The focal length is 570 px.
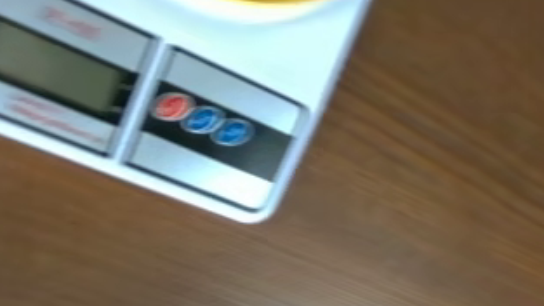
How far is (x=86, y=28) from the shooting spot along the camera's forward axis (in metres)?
0.233

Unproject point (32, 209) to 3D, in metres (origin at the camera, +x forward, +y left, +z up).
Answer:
(0.254, 0.109, -0.026)

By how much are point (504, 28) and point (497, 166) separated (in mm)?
75

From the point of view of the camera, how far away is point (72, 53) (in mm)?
234

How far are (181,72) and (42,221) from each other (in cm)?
9.4

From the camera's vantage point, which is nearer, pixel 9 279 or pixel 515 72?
pixel 9 279

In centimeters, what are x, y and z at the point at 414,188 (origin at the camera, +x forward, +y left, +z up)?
(30.9, -7.8, -2.0)

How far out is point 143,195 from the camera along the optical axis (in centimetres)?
26.7

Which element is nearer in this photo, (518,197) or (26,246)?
(26,246)

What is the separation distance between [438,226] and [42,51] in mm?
221

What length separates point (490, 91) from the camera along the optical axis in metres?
0.316

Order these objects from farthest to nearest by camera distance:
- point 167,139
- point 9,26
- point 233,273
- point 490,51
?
1. point 490,51
2. point 233,273
3. point 167,139
4. point 9,26

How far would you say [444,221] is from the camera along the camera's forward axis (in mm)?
317

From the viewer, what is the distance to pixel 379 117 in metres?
0.298

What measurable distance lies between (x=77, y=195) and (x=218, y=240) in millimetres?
71

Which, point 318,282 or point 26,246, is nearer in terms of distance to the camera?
point 26,246

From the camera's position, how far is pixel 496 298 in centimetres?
33.4

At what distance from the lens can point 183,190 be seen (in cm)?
25.7

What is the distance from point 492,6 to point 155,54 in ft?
0.607

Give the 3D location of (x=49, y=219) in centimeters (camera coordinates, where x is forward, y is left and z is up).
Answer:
(25.6, 10.2, -3.1)

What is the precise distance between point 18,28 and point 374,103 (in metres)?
0.170

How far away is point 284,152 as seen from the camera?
10.44 inches

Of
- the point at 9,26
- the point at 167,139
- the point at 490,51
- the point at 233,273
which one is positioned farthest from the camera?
the point at 490,51
